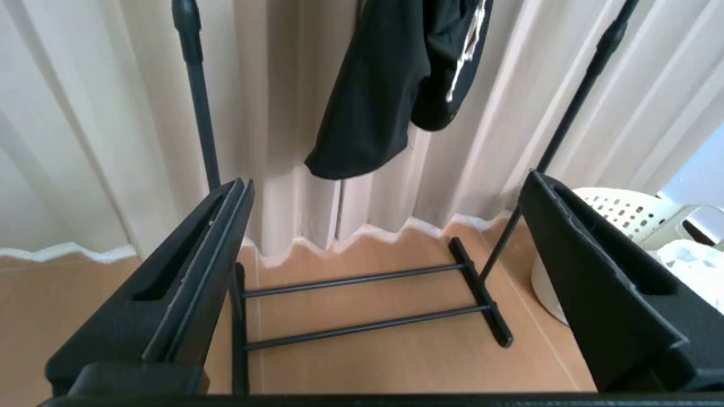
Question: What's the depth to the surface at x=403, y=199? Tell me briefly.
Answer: I'd say 122.5 centimeters.

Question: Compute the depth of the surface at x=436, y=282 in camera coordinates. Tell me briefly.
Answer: The depth is 125.1 centimeters.

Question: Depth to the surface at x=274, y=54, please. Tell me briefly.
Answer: Depth: 83.3 centimeters.

